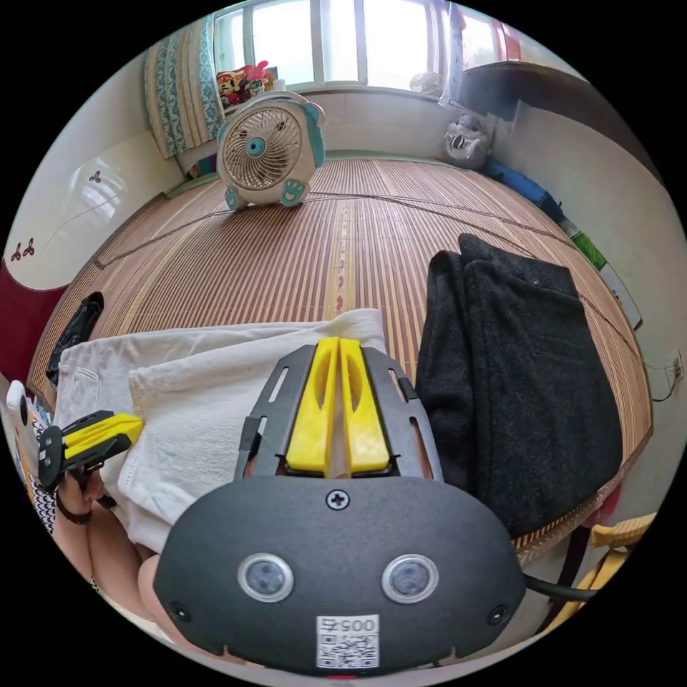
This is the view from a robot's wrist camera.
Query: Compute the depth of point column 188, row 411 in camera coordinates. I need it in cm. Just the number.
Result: 14.7
